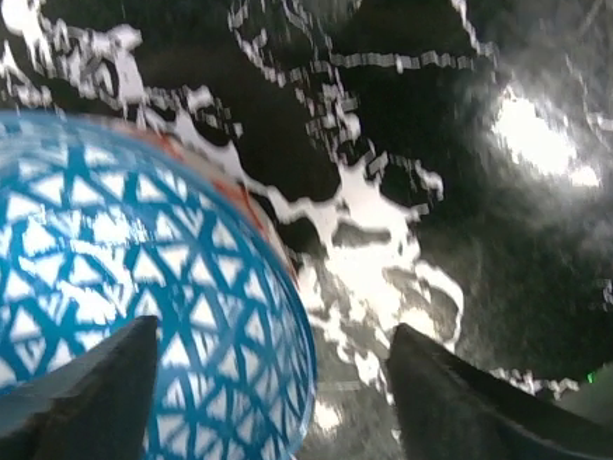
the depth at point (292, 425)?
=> 13.6 centimetres
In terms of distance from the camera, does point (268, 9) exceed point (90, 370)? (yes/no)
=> yes
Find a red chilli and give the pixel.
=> not in the image
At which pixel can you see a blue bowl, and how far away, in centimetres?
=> (86, 330), 18.1 centimetres
